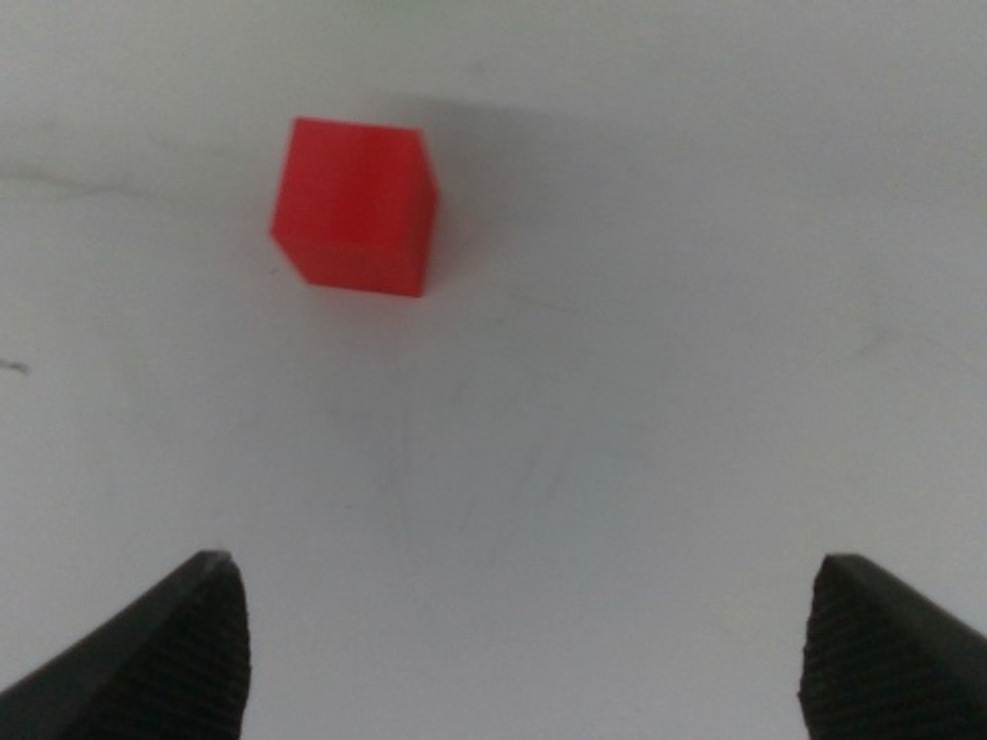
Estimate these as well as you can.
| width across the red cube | 0.066 m |
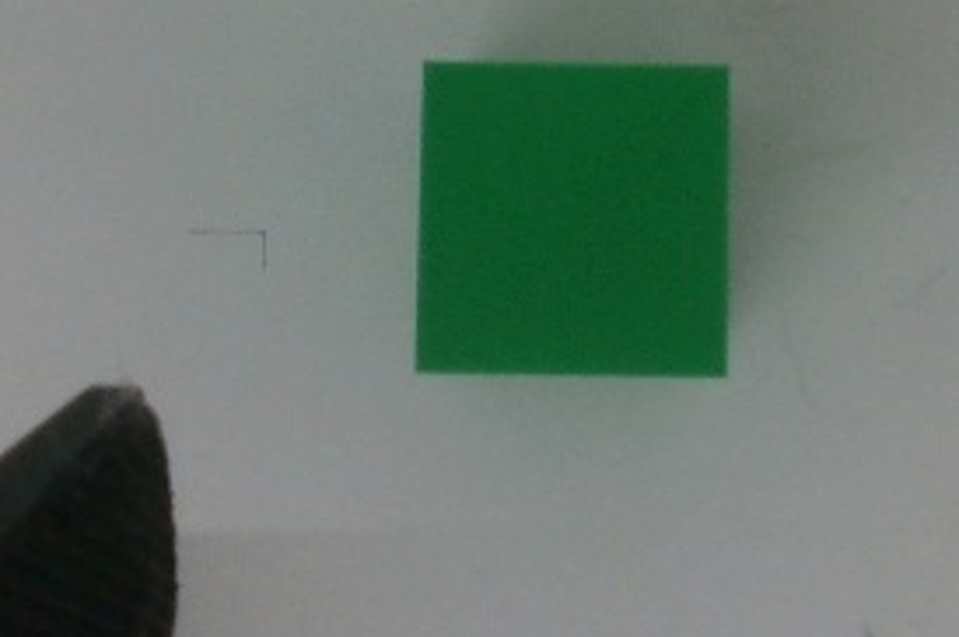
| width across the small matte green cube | 0.049 m |
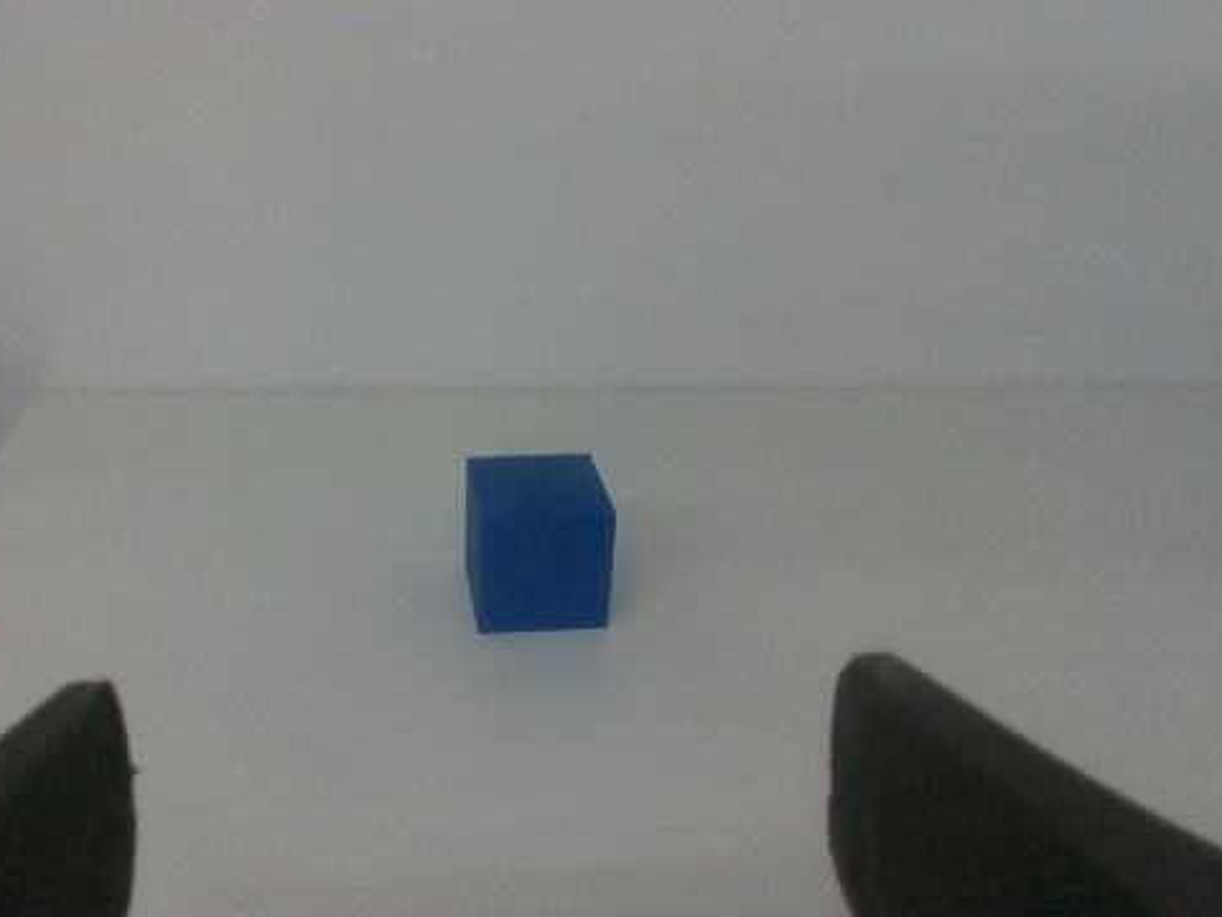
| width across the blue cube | 0.054 m |
